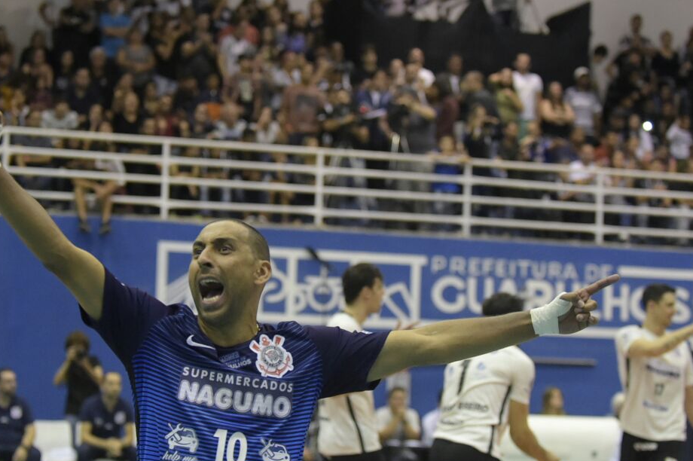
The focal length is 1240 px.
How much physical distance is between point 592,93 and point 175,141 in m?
8.48

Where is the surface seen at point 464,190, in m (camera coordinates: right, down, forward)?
(1.72, -0.59, 18.16)

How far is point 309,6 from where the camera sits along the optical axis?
22.0m

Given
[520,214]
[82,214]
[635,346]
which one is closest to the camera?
[635,346]

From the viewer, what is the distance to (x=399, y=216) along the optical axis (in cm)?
1765

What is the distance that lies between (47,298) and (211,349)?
12.6 metres

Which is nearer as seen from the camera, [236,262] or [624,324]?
[236,262]

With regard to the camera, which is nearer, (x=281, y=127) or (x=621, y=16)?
(x=281, y=127)

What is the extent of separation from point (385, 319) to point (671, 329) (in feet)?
14.8

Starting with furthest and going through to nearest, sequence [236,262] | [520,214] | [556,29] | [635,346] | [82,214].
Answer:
[556,29] → [520,214] → [82,214] → [635,346] → [236,262]

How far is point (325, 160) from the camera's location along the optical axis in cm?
1870

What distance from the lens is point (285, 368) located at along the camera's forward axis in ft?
14.2

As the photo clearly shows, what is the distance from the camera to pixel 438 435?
8.25m

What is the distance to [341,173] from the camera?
57.2 ft

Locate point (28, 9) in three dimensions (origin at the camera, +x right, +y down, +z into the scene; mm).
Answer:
(-5591, -3885, 21647)

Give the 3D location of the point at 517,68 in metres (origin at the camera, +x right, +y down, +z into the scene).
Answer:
(2.90, -2.74, 21.17)

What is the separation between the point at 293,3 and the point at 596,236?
810 cm

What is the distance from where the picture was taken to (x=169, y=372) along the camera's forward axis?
13.8 feet

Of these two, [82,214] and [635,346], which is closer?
[635,346]

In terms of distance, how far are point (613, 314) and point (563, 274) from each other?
100cm

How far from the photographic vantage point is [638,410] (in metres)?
9.81

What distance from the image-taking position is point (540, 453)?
26.9 ft

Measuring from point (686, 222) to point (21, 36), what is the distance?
11.6 meters
